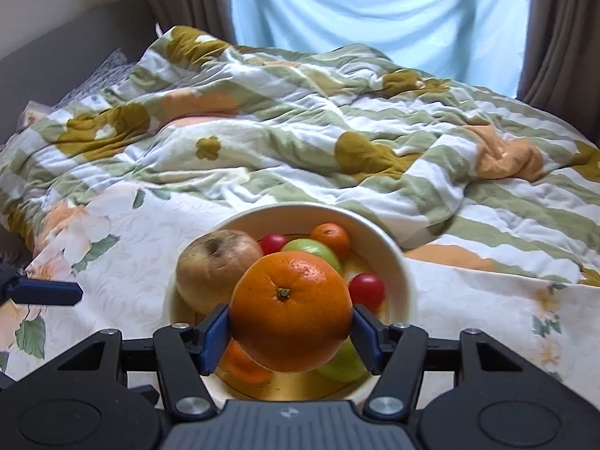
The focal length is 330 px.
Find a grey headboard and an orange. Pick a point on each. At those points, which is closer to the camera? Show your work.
Grey headboard: pixel (54, 63), depth ≈ 92.4 cm
Orange: pixel (289, 304), depth ≈ 11.6 cm
Depths: 11.6 < 92.4
Closer: orange
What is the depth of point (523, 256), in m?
0.436
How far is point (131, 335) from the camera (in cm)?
26.3
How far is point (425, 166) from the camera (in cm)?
56.8
